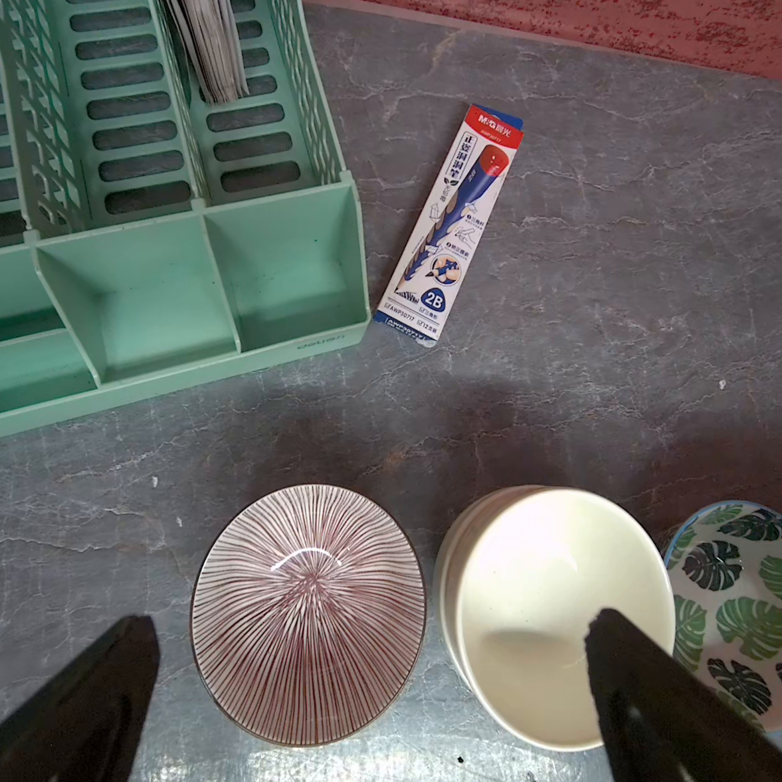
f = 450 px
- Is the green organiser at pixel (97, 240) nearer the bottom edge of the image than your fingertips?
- no
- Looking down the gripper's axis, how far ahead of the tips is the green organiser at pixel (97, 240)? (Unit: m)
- 0.168m
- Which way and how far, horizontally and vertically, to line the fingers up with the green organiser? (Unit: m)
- left: 0.137m and up: 0.045m
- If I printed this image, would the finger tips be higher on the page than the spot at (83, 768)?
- yes
